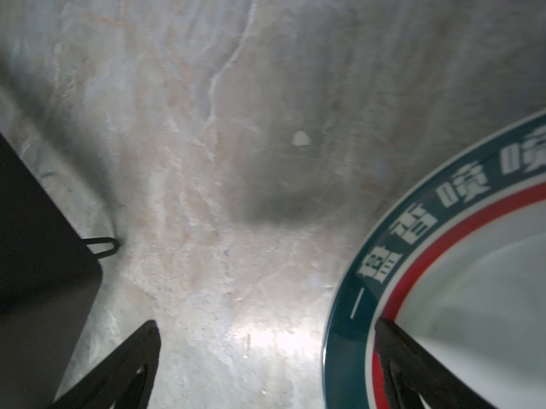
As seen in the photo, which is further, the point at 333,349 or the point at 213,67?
the point at 213,67

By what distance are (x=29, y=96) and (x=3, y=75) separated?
0.173ft

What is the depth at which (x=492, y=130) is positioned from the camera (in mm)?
94

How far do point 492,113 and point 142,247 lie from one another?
21.2 centimetres

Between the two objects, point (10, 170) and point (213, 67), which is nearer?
point (213, 67)

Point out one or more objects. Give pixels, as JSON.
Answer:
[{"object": "teal-and-red-rimmed plate", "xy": [461, 248]}]

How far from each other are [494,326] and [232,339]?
5.21 inches

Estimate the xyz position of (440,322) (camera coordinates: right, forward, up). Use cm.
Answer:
(6.8, 9.7, -4.5)

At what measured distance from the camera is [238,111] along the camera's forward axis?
0.435 ft

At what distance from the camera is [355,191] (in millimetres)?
115

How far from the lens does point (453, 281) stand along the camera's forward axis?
93 millimetres

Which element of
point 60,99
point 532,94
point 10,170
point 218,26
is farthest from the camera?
point 60,99

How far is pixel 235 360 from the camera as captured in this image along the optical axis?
152 millimetres

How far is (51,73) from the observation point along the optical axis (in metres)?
0.191

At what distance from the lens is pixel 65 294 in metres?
0.135

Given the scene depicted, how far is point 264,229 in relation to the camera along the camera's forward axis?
134mm

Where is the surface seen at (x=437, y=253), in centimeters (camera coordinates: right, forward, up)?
(6.1, 8.9, -1.7)

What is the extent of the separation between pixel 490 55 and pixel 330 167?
0.232 ft
